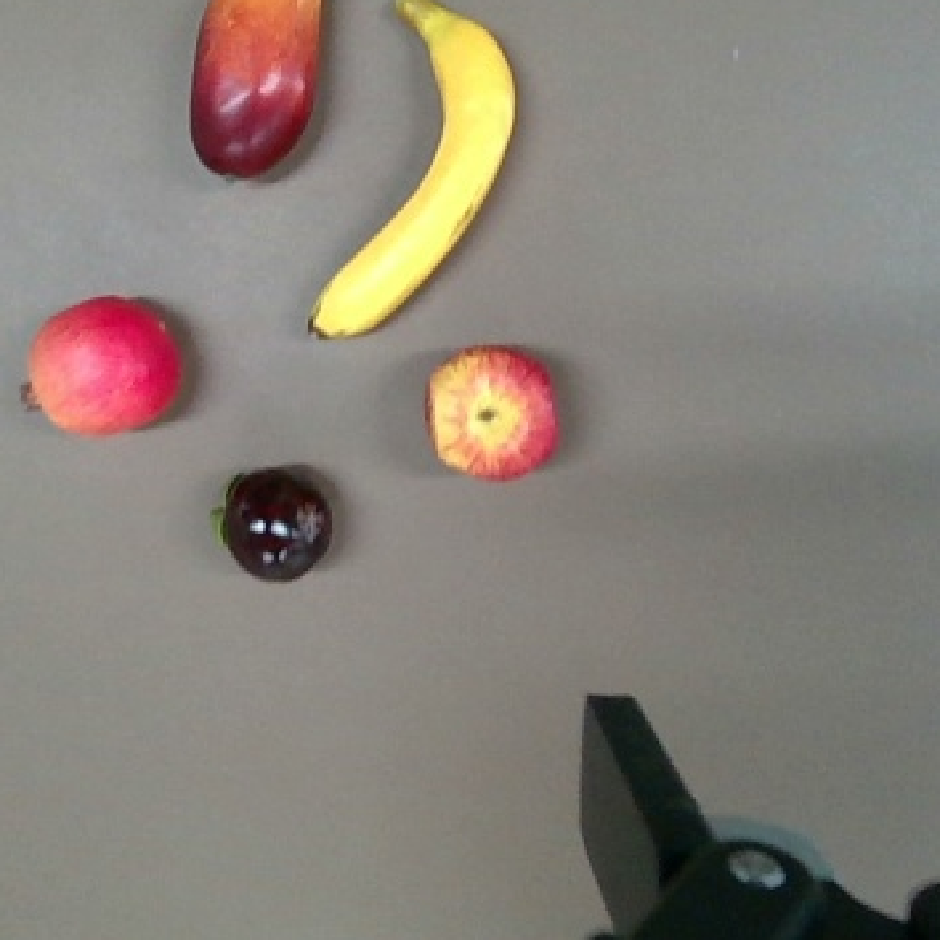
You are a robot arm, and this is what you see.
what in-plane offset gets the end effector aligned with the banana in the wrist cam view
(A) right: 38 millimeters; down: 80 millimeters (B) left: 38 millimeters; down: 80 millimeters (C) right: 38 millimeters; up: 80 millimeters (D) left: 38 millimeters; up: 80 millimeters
C
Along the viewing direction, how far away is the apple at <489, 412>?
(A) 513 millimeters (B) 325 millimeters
A
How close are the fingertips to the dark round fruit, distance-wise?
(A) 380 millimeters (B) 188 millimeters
A
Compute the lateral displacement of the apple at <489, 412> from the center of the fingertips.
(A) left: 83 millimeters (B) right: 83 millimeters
B
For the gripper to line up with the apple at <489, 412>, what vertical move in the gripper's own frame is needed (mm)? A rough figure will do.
Up: 5 millimeters
